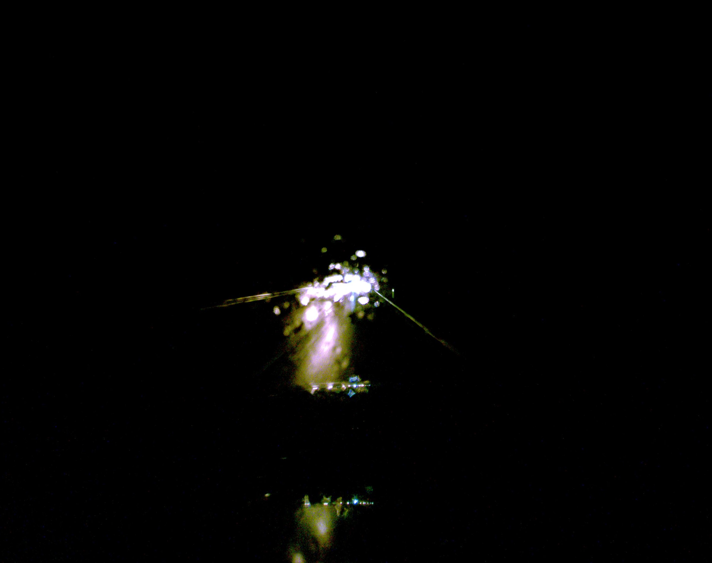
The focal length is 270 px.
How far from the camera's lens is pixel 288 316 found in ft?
37.2

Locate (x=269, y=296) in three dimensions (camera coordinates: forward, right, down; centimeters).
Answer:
(1751, -598, 109)

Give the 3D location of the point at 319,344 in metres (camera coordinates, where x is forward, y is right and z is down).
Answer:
(6.49, -1.02, 1.54)

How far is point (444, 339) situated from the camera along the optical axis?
21.7 feet

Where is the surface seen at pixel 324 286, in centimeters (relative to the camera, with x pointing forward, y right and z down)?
(2233, -309, 50)

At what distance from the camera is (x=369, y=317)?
11.1 meters

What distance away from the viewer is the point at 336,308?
14609 mm

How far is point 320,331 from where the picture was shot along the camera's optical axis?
25.8 ft

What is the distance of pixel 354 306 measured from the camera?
15897mm

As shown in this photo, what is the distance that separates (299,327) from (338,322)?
5.41ft

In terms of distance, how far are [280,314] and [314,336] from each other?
5130mm

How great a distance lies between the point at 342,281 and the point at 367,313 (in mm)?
37776

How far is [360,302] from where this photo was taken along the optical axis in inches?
744

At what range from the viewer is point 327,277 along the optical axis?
2228cm

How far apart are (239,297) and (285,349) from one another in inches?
324

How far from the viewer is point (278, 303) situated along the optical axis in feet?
64.8

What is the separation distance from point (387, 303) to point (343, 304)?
3180mm
